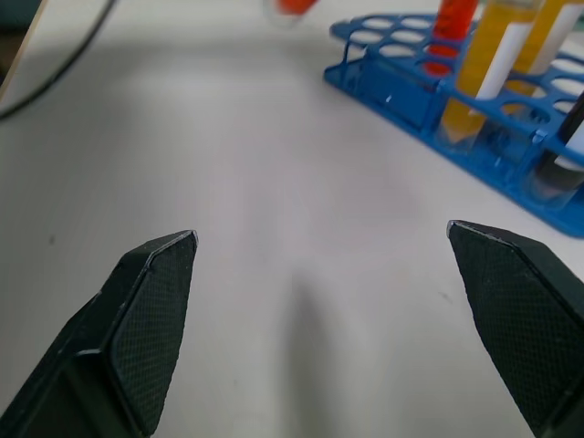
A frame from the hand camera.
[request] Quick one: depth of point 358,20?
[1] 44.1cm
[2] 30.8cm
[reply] 2
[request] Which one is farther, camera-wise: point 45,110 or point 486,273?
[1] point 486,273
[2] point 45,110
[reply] 2
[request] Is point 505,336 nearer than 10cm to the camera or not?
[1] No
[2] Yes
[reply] 2
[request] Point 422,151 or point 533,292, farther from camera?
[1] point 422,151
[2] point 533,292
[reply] 1
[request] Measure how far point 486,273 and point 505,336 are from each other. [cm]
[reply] 1.4cm
